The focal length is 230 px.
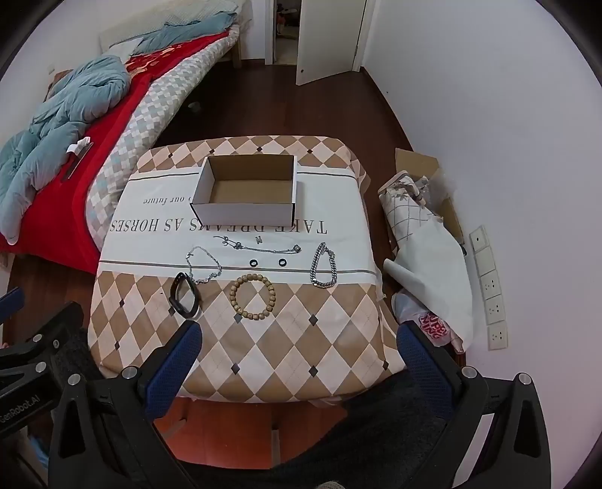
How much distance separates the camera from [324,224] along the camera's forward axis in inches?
17.27

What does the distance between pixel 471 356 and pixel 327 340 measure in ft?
2.354

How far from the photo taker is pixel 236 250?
0.406 metres

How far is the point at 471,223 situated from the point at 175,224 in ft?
3.149

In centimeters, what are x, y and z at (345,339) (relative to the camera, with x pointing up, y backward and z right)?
(-13.5, -35.3, 7.4)

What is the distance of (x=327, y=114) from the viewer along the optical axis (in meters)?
1.331

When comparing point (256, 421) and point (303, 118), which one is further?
point (303, 118)

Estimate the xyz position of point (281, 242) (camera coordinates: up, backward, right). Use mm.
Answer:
(23, -416, -32)

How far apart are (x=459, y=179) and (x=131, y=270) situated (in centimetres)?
112.3

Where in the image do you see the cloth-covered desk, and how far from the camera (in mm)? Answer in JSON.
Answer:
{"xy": [263, 338], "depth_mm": 348}

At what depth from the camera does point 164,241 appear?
40.3cm

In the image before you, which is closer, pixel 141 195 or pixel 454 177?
pixel 141 195

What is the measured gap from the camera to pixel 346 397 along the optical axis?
32.9 centimetres

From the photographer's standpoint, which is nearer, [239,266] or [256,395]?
[256,395]

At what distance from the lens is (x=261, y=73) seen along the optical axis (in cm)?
158.7

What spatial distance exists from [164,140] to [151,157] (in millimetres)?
918

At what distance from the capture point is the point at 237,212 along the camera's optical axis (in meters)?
0.385

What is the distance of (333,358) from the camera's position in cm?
34.1
